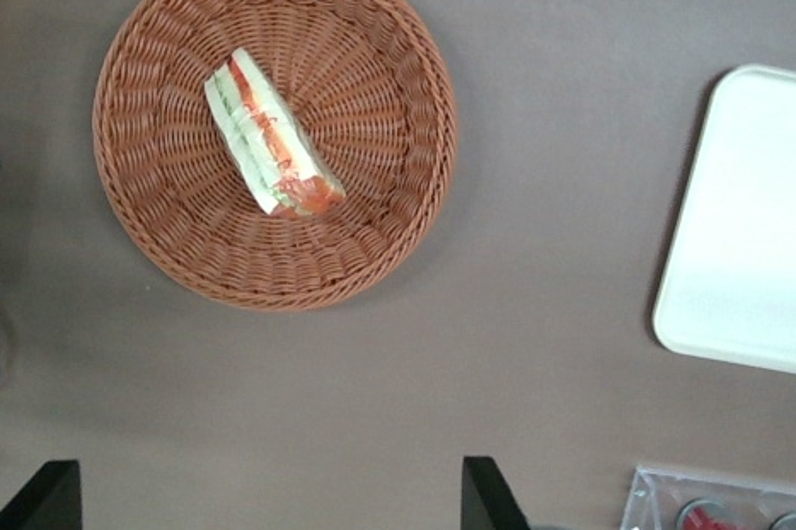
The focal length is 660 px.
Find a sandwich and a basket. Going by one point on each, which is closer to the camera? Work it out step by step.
Sandwich: at (268, 132), depth ≈ 48.5 cm
Basket: at (157, 213), depth ≈ 56.5 cm
Depths: 48.5 < 56.5
Closer: sandwich
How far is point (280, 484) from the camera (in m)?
0.647
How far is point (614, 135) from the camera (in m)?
0.588
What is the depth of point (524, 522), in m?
0.116
